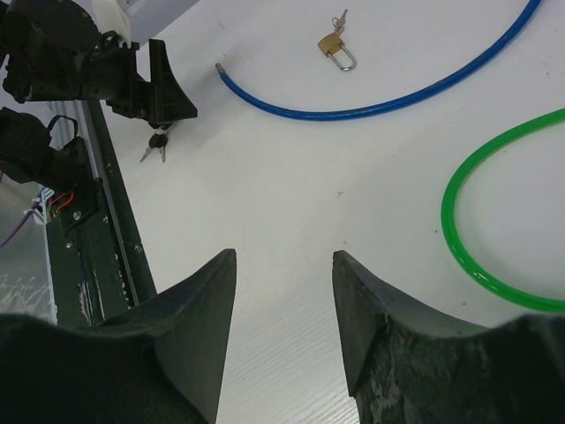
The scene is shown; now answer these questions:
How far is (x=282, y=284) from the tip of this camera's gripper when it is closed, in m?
0.246

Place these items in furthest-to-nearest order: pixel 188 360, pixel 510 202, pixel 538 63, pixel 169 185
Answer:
pixel 169 185 → pixel 538 63 → pixel 510 202 → pixel 188 360

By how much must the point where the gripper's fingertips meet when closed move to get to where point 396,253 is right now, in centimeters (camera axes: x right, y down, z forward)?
(11.5, 1.9, 20.5)

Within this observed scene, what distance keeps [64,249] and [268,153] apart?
0.368m

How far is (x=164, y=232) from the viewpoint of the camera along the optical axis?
48.7 cm

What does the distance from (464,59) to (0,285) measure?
0.777 m

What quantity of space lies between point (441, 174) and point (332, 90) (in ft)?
0.635

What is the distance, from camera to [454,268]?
328mm

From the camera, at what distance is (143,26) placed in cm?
74.9

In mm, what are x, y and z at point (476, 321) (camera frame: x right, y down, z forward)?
(169, 94, 304)

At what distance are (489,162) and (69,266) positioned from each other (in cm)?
58.5

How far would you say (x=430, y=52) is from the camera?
43.6cm

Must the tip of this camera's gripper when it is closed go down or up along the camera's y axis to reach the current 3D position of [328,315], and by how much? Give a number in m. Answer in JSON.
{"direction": "down", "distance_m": 0.084}

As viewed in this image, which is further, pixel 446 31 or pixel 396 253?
pixel 446 31

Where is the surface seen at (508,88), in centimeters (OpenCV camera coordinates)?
(24.6, -14.1, 37.8)

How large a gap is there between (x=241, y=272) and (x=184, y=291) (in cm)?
32.2

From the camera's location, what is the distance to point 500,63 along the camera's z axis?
1.289 ft

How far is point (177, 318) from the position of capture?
77 mm

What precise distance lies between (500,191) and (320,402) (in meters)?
0.270

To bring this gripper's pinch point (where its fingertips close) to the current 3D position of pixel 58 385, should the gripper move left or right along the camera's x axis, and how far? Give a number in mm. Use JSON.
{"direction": "left", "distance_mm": 26}

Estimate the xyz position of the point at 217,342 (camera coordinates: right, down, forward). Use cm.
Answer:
(-2.2, 4.0, 11.0)

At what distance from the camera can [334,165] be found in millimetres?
424

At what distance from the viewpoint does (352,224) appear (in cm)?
38.5

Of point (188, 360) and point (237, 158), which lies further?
point (237, 158)

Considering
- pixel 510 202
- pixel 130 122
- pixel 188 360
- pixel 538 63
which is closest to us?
pixel 188 360

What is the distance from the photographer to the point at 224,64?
585 millimetres

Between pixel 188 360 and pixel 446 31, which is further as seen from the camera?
pixel 446 31
